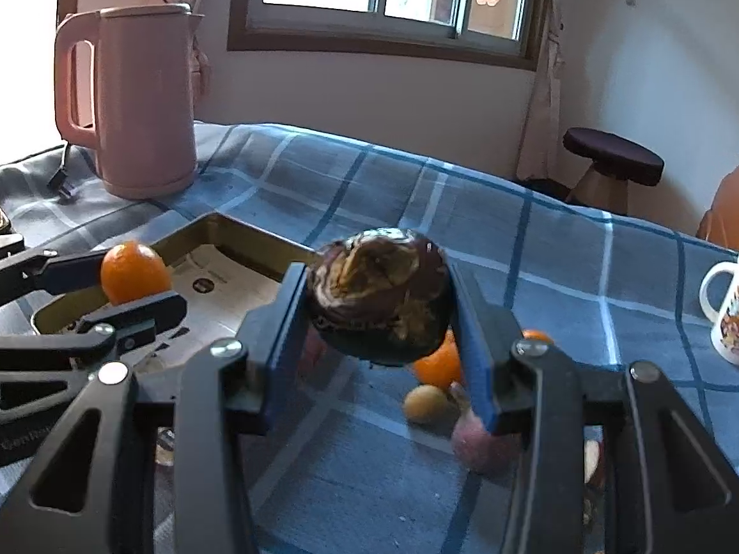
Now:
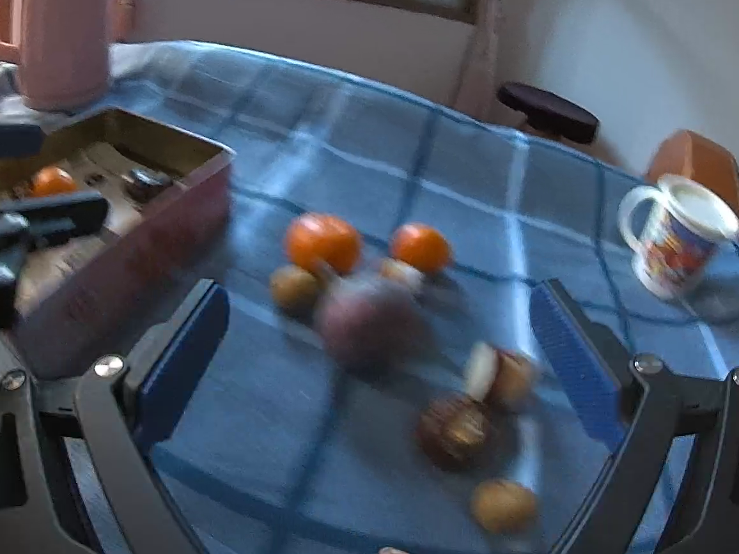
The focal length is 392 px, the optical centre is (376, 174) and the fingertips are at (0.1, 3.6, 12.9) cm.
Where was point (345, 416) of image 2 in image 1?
[472, 511]
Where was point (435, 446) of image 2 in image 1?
[551, 530]
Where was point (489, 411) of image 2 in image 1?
[592, 495]
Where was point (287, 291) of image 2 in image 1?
[419, 407]
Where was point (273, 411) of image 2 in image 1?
[412, 513]
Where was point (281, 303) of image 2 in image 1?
[411, 417]
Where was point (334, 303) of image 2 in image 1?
[466, 422]
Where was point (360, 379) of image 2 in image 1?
[484, 478]
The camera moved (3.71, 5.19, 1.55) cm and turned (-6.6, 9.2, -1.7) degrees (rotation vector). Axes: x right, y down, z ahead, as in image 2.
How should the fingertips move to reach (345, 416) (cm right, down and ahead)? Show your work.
Match in image 1: (472, 511)
Lens distortion: too large to triangulate
Depth ~ 16.2 cm
Right of the camera ~ -1.5 cm
Down from the camera ~ 11.7 cm
From the fingertips = (right, down, depth) - fingertips = (-1.5, 11.7, 16.2) - (0.1, 3.6, 12.9) = (-1.6, 8.1, 3.3) cm
Would the fingertips close on that exact spot? no
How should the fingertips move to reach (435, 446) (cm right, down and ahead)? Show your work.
Match in image 1: (551, 530)
Lens distortion: too large to triangulate
Depth ~ 14.4 cm
Right of the camera ~ 2.7 cm
Down from the camera ~ 12.3 cm
From the fingertips = (right, down, depth) - fingertips = (2.7, 12.3, 14.4) - (0.1, 3.6, 12.9) = (2.6, 8.7, 1.5) cm
Would the fingertips close on that exact spot? no
